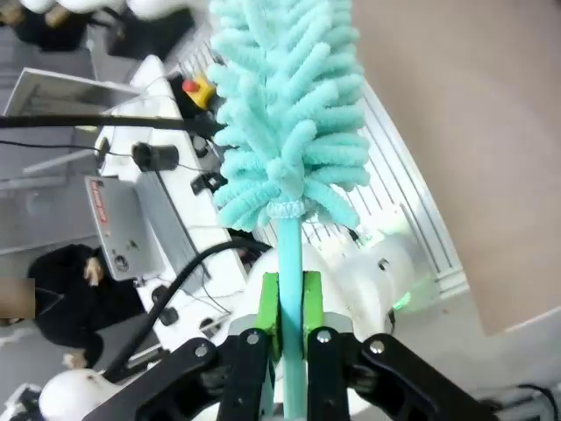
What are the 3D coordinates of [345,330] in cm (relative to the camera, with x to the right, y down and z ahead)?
(2.4, 4.2, 11.1)

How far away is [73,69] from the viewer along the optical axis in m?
2.778

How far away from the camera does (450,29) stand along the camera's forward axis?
41.6cm

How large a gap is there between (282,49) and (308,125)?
0.122 ft

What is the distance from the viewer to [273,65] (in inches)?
4.60

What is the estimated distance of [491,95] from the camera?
1.315 feet

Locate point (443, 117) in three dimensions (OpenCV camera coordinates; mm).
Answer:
(266, -162, 455)

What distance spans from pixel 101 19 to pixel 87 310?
2124 mm

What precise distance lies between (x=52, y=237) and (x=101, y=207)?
6.068ft

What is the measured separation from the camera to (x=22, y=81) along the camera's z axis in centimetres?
53.0

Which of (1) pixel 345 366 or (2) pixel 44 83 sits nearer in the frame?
(1) pixel 345 366

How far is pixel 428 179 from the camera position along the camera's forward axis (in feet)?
1.599

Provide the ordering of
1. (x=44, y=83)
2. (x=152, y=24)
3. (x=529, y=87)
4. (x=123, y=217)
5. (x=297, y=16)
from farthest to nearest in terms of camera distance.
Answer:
1. (x=152, y=24)
2. (x=123, y=217)
3. (x=44, y=83)
4. (x=529, y=87)
5. (x=297, y=16)

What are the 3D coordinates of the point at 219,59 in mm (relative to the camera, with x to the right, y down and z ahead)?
(-187, -482, 874)

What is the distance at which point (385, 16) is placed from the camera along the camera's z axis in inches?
18.73

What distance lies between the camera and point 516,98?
0.376 metres

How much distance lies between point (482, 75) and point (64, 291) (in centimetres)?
177.0

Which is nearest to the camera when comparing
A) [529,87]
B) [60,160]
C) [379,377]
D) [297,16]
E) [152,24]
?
[379,377]

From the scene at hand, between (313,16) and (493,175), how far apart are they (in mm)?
449

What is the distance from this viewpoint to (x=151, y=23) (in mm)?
1721

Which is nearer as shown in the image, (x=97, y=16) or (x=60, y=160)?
(x=97, y=16)

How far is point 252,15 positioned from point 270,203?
7.9cm

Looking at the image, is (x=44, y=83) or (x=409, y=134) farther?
(x=44, y=83)
